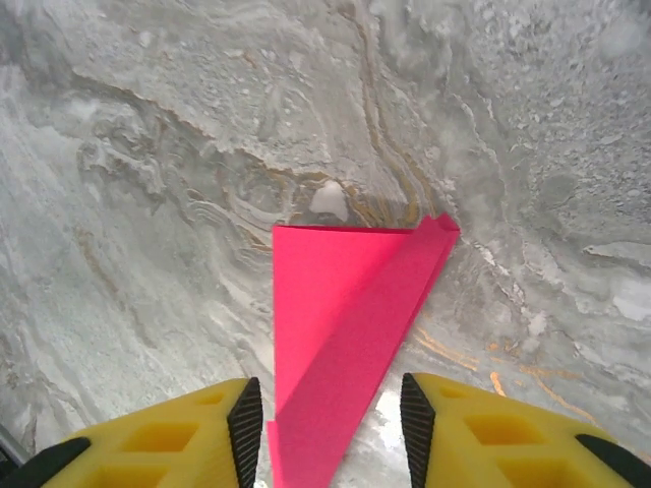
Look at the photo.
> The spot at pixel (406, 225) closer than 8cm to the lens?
No
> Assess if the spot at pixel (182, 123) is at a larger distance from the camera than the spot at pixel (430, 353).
Yes
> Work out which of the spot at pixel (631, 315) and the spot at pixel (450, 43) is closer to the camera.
The spot at pixel (631, 315)
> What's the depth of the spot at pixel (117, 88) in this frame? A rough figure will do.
Roughly 28cm
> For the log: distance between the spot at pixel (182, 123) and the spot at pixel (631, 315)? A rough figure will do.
Roughly 25cm
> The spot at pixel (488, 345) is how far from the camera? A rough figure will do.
Roughly 16cm
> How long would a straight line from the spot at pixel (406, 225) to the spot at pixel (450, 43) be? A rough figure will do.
Roughly 8cm
